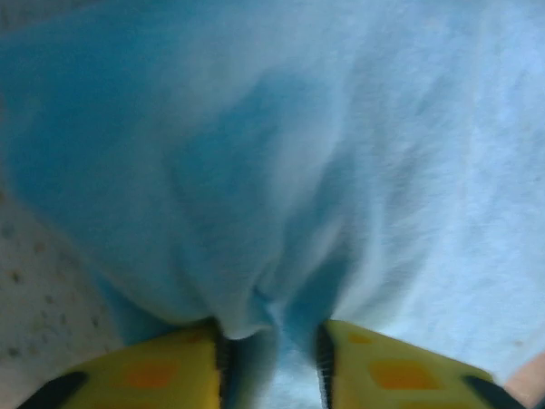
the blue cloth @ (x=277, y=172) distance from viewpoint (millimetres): 82
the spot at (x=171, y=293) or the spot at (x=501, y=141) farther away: spot at (x=501, y=141)
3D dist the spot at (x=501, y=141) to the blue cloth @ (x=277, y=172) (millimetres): 82
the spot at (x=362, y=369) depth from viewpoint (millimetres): 65
